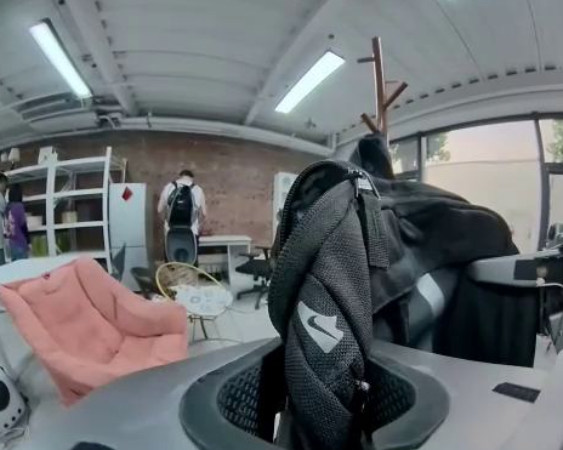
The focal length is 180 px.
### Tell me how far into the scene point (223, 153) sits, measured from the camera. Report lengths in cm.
Depth: 310.2 centimetres.

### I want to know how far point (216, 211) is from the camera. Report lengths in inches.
Point (216, 211) sits about 122.8 inches away.

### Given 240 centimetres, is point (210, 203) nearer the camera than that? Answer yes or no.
no

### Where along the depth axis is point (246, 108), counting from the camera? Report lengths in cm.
Looks like 275.5 centimetres.

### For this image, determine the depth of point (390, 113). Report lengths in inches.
The depth is 92.6 inches.

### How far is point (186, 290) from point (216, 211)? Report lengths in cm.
About 201.5 centimetres, straight-line.

